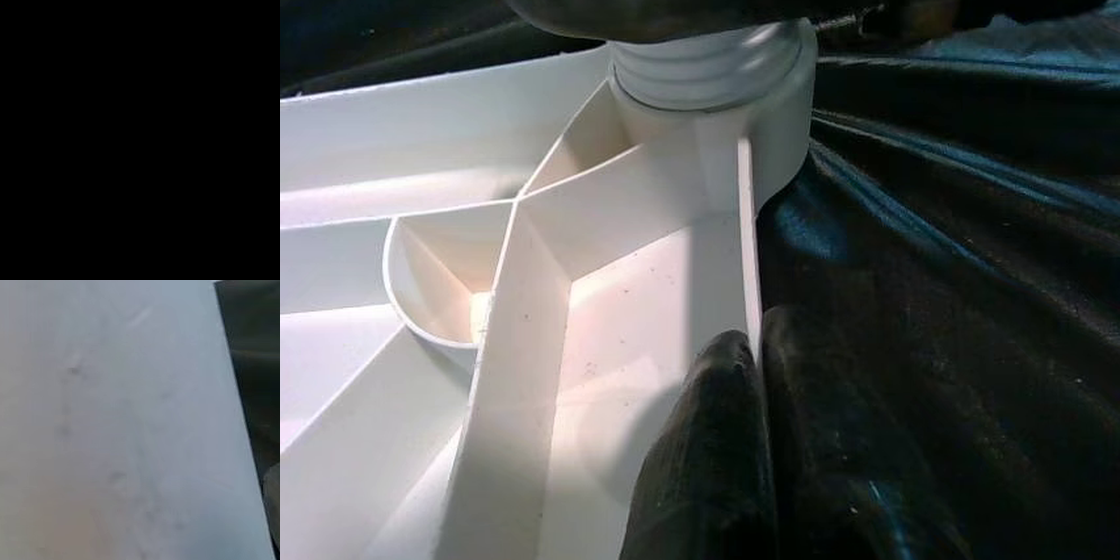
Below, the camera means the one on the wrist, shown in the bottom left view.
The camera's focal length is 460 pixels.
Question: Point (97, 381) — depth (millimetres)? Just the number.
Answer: 53

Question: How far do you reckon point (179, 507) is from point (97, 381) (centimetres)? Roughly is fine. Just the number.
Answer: 2

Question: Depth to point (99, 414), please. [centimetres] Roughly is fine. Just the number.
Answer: 5

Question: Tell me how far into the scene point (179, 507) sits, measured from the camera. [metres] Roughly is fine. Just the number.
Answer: 0.05

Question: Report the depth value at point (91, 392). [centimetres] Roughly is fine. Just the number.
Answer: 5

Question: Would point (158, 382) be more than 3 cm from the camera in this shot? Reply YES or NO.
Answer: YES.

